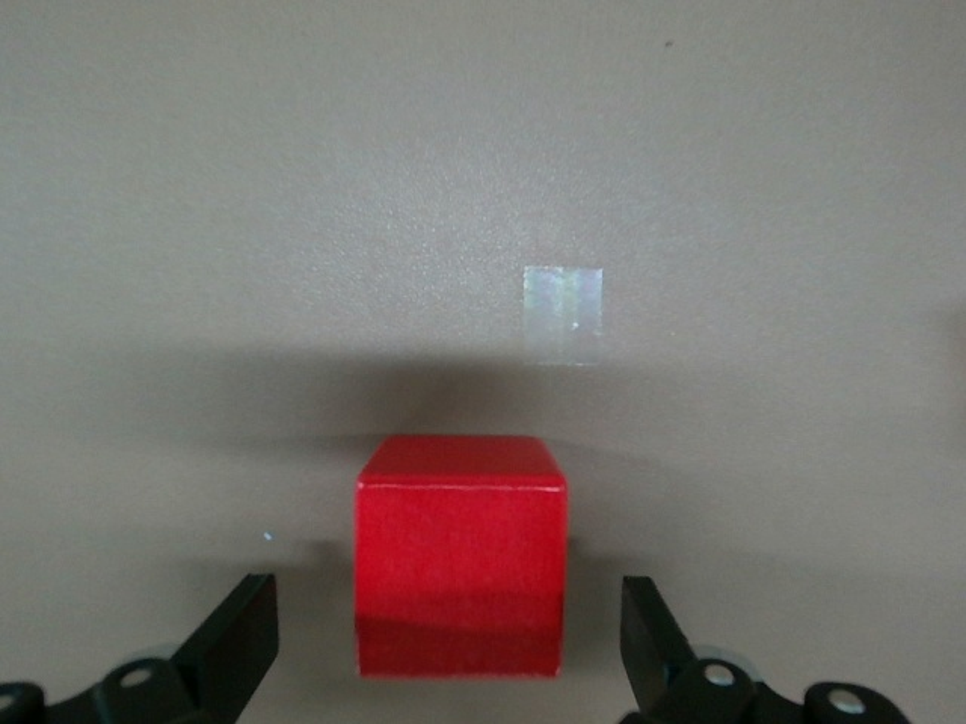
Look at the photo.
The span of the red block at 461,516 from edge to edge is 5 cm.
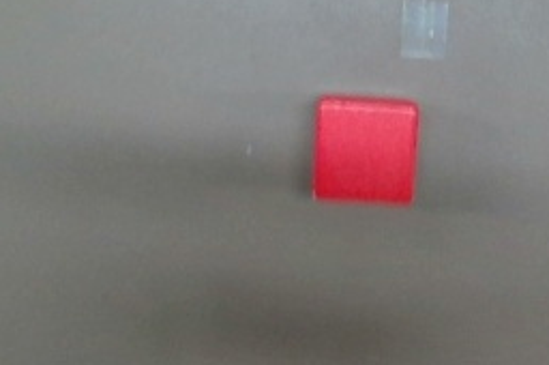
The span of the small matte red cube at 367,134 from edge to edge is 5 cm.
